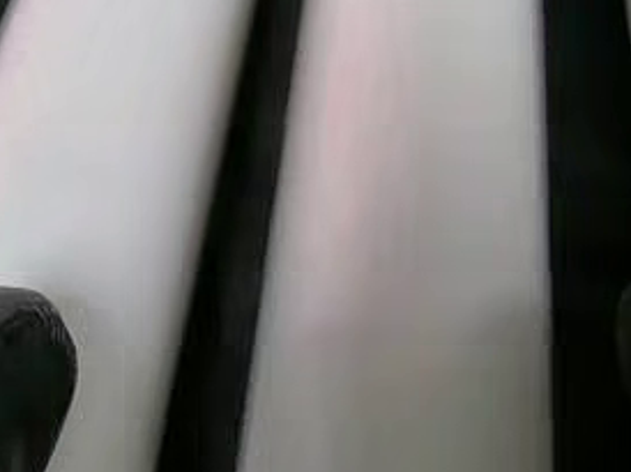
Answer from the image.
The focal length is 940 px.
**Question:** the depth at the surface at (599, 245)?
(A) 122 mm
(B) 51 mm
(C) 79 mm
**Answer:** A

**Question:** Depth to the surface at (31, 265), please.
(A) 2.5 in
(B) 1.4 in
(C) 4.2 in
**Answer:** C

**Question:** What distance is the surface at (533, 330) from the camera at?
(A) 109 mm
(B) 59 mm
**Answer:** A

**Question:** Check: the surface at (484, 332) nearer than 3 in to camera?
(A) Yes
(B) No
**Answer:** B

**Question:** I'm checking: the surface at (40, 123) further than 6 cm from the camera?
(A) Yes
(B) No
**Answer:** A

